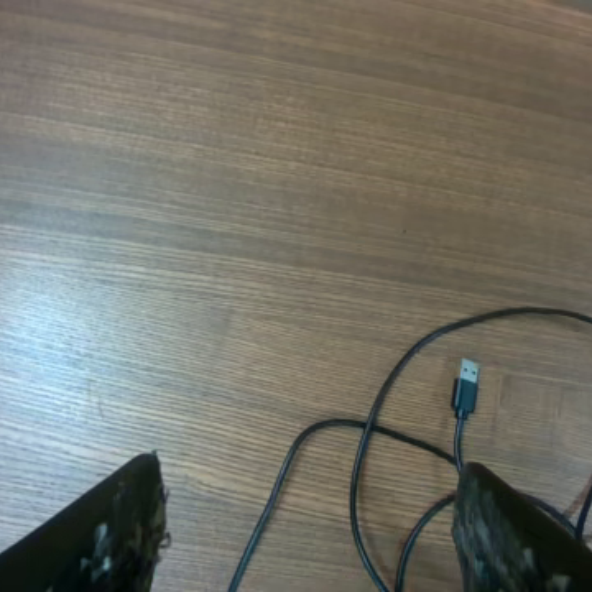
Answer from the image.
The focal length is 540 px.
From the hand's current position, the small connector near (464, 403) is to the right.
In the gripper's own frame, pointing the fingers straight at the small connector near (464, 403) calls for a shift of 8 cm right and 12 cm down.
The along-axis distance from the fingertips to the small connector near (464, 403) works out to 18 cm.
